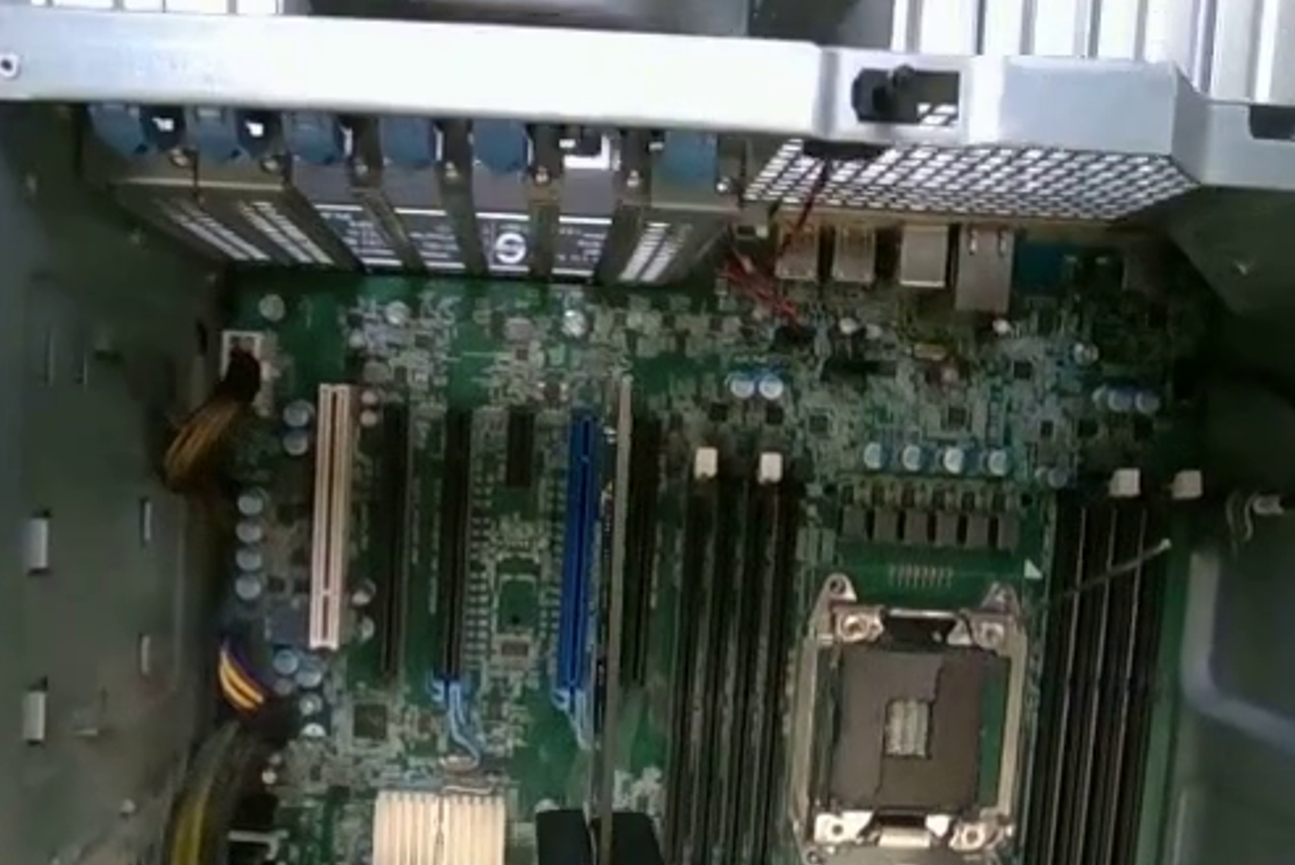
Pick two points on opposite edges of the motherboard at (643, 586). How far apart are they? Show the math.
Physical size ≈ 31.8 cm
Opposite edges: (232, 556), (1175, 626)
Size in pixels = √((1175 − 232)² + (626 − 556)²) = 946 px
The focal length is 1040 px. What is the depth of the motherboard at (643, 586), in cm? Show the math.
Distance from the camera = focal length × physical size ÷ size in pixels = 1040 × 31.8 ÷ 946 = 35.0 cm
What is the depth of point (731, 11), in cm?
35.0
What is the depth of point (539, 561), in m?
0.35
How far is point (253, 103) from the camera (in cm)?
19.2
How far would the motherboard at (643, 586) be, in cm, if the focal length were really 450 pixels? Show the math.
Distance from the camera = focal length × physical size ÷ size in pixels = 450 × 31.8 ÷ 946 = 15.1 cm
